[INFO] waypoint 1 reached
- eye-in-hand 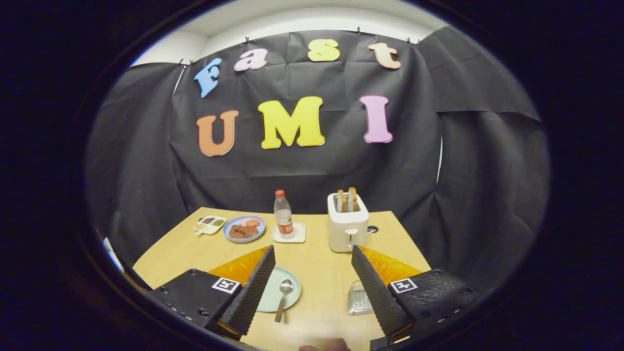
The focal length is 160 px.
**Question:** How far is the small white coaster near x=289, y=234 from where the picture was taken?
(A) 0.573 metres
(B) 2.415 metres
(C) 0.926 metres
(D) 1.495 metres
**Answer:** A

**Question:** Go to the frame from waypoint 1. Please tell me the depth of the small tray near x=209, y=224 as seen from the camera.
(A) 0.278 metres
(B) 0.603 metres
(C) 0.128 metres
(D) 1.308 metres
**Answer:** B

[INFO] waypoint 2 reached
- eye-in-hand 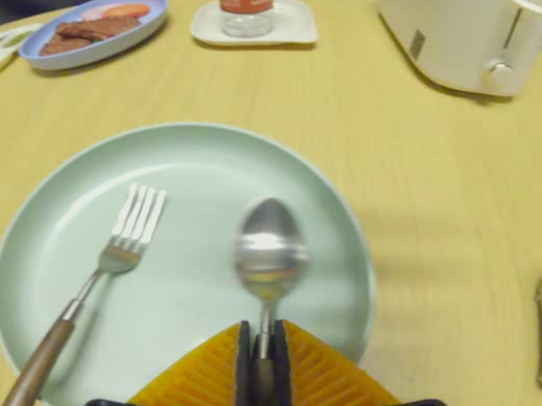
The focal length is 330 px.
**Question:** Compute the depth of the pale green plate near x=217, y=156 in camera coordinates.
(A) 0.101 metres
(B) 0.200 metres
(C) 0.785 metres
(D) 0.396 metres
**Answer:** B

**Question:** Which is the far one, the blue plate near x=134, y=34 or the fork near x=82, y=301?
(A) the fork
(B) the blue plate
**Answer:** B

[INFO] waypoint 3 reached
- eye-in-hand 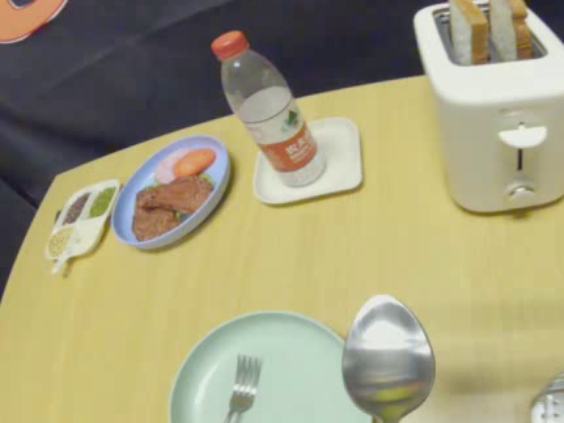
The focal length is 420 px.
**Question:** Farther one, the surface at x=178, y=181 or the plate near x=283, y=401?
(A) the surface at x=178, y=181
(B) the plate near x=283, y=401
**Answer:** A

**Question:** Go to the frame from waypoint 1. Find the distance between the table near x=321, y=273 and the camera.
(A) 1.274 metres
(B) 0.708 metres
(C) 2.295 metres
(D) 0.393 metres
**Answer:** D

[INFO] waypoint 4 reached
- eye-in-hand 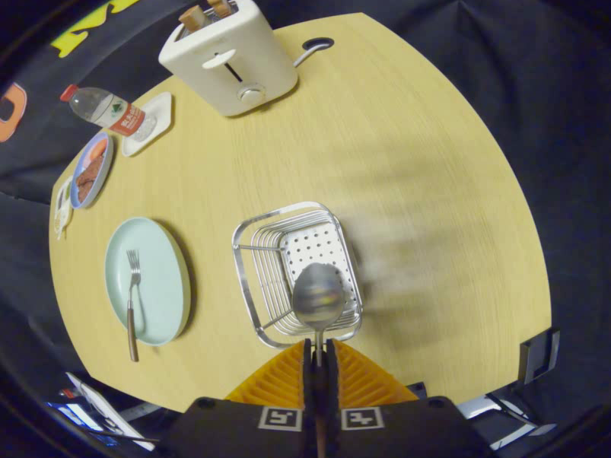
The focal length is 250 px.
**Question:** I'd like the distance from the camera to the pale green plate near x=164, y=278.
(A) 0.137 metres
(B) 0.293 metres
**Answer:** B

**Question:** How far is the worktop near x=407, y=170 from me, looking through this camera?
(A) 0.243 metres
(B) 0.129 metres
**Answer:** A

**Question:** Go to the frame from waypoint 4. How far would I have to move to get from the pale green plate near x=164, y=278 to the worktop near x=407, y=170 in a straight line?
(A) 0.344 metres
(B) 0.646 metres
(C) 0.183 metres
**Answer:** A

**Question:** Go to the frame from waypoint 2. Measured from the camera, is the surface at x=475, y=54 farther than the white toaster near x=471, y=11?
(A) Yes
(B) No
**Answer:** A

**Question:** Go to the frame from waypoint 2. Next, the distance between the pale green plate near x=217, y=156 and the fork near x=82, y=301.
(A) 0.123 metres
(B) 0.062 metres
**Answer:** A

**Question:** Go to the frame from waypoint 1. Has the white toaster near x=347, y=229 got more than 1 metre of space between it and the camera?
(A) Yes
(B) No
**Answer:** B

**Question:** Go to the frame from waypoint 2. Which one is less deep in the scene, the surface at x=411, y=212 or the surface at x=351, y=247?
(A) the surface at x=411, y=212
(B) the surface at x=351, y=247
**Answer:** B

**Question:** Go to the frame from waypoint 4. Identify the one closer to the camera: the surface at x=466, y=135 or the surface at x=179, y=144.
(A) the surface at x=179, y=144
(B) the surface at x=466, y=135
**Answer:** B

